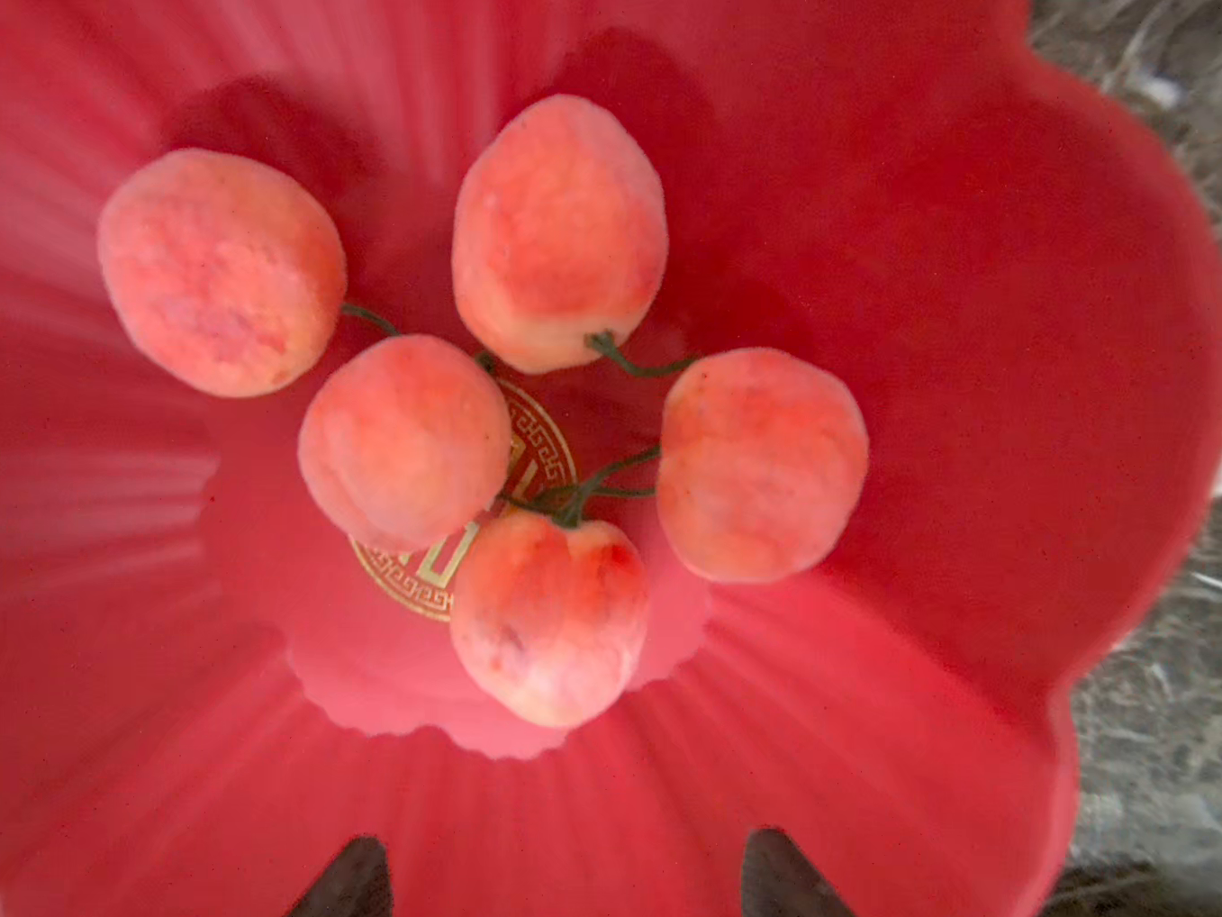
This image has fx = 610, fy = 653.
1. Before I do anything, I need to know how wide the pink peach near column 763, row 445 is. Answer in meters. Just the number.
0.036
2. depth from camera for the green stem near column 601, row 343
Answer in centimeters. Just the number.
11.6
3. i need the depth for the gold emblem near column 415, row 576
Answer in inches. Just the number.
6.1
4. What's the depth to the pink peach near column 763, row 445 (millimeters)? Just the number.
103
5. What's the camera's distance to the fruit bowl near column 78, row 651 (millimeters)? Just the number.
143
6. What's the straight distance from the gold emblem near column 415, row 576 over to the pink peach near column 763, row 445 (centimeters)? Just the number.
9.2
